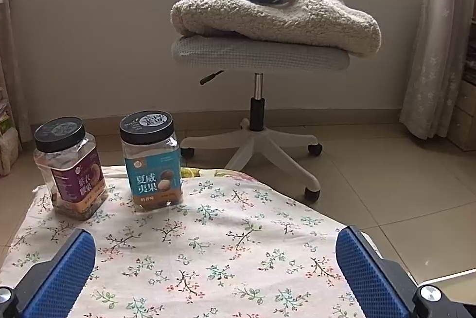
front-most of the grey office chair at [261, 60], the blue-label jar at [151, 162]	blue-label jar
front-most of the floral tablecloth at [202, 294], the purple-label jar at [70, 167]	floral tablecloth
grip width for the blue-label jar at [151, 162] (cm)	9
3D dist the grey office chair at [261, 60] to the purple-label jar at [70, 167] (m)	0.49
